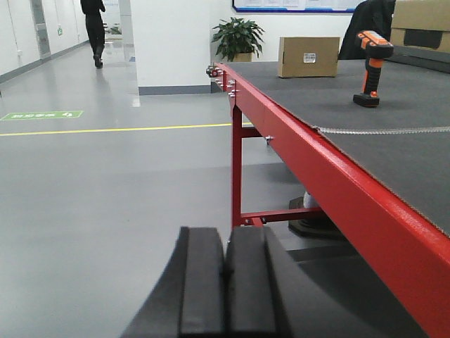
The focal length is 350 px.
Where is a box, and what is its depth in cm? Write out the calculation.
Location: (305, 56)
Edge pixels: (278, 57), (337, 57)
Span in pixels = 337 - 278 = 59 px
Real span ~ 22.4 cm
Distance = focal length * real span / span in pixels = 350 * 22.4 / 59 = 132.9 cm
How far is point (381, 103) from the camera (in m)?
0.935
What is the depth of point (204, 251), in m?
0.107
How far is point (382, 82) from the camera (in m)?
1.169
